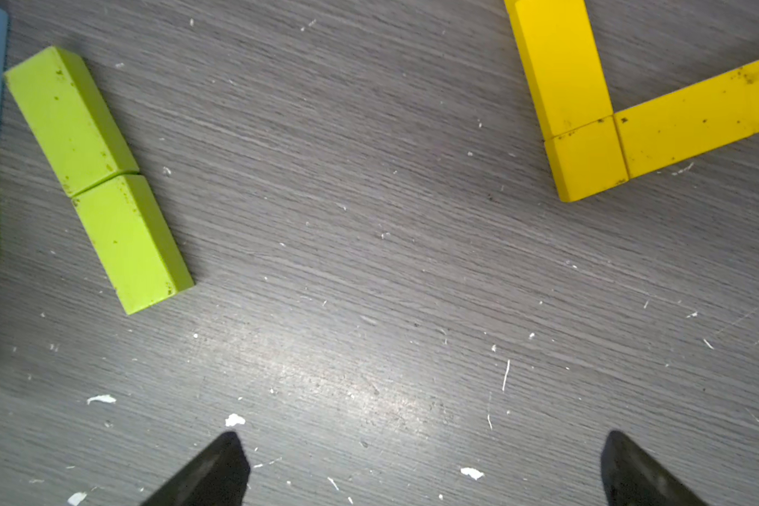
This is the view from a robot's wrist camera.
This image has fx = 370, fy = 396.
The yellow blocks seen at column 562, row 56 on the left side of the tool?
no
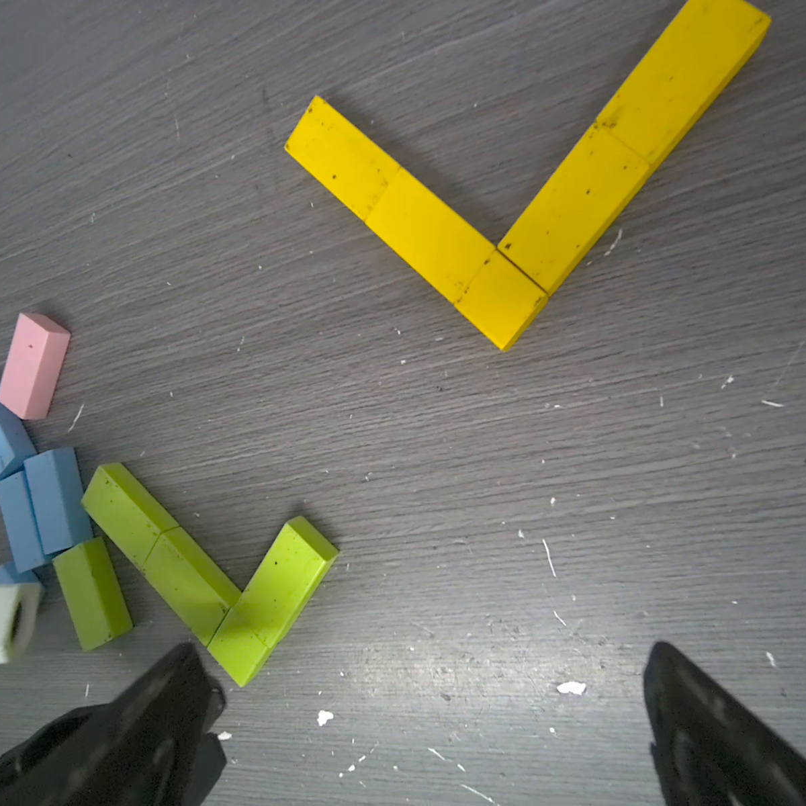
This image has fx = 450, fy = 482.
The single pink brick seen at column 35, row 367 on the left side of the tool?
yes
